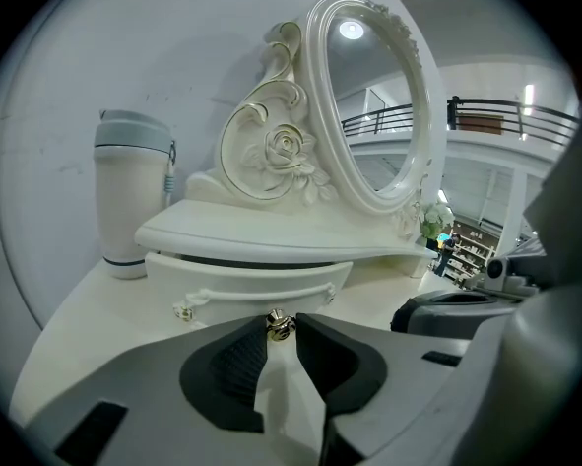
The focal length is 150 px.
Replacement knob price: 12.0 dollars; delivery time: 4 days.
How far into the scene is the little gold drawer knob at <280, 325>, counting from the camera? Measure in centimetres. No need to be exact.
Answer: 10cm
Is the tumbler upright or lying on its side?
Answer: Upright
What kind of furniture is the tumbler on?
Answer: A white dressing table
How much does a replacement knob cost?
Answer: A replacement knob costs 12.0 dollars.
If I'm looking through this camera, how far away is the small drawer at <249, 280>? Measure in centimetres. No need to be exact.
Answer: 10cm
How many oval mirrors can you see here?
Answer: There is one oval mirror.
